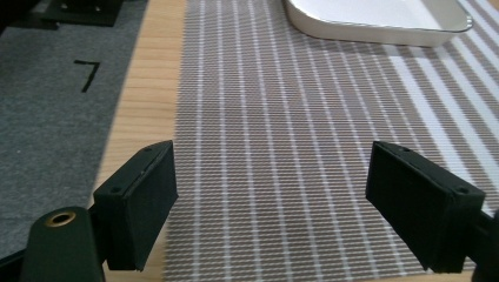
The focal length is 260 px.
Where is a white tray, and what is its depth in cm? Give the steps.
Position in the image: (377, 18)
Endpoints: (292, 23), (472, 23)
Span in the image = 472 - 292 = 180 px
Actual span ≈ 14.3 cm
Depth = focal length * actual span / span in the image = 260 * 14.3 / 180 = 20.7 cm
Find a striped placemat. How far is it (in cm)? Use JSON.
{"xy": [283, 146], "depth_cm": 14.0}
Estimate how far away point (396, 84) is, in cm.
17.8
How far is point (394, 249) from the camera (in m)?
0.117
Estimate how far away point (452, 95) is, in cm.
17.8
